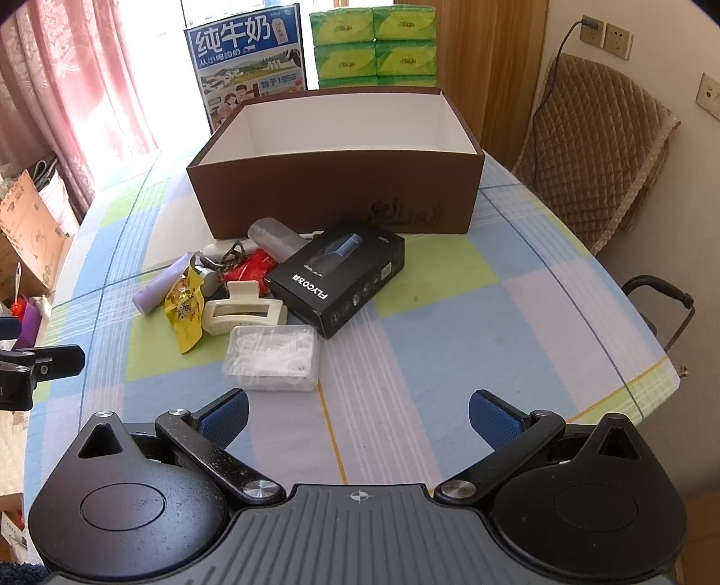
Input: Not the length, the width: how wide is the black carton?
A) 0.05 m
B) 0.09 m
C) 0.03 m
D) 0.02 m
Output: B)
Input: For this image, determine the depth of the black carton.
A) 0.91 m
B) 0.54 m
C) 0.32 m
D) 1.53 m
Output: C)
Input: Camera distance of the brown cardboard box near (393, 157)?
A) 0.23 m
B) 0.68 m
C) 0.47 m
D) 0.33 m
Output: D)
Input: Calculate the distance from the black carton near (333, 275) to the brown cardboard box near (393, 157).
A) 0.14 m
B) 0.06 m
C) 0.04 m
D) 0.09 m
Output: A)
